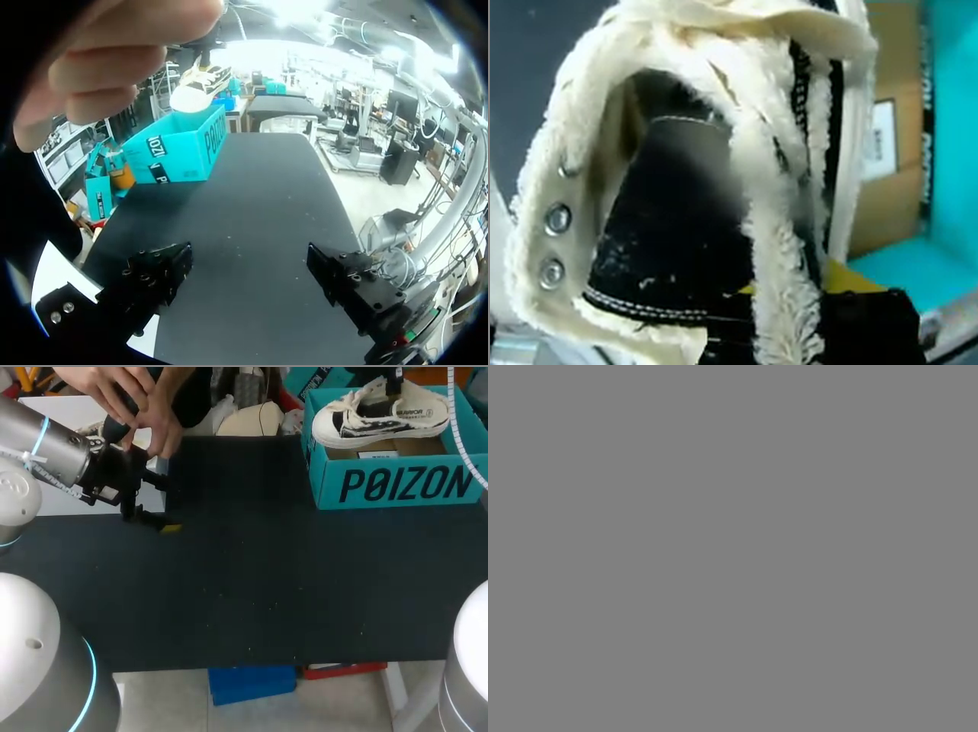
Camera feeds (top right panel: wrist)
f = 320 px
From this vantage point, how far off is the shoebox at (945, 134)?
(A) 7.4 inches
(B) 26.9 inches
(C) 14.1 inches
C
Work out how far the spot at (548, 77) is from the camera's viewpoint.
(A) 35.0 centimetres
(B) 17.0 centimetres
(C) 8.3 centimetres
A
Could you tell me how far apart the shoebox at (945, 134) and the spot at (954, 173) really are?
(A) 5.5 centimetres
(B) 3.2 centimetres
A
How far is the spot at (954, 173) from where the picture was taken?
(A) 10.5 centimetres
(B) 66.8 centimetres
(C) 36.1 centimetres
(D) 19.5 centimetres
C
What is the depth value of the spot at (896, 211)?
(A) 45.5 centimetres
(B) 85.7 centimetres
A
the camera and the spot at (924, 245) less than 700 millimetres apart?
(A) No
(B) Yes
B
